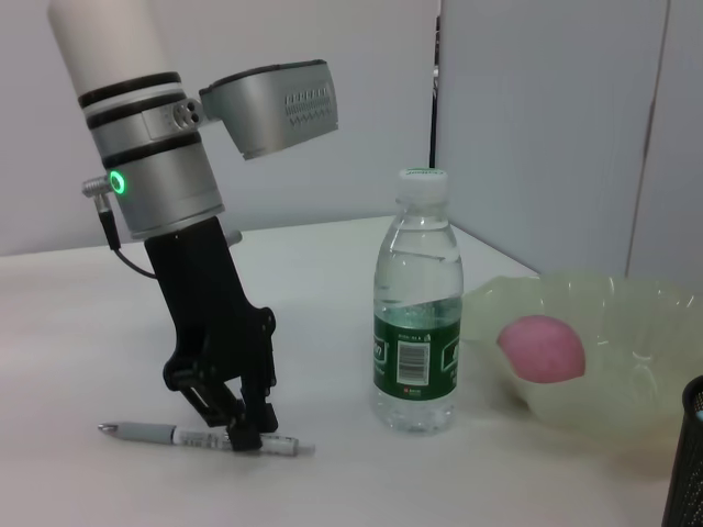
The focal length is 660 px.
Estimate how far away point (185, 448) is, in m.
0.45
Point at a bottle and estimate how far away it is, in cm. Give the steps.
Pixel: (417, 331)
Opposite edges: (415, 430), (420, 168)
Apparent size = sqrt((420 - 415)^2 + (430 - 168)^2) = 262 px
Physical size: about 18.2 cm
Depth = focal length * physical size / apparent size = 660 * 18.2 / 262 = 45.8 cm
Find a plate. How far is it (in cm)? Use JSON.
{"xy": [626, 318], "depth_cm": 57.1}
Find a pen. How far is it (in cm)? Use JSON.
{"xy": [203, 438], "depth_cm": 44.8}
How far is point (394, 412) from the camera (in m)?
0.46
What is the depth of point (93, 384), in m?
0.53
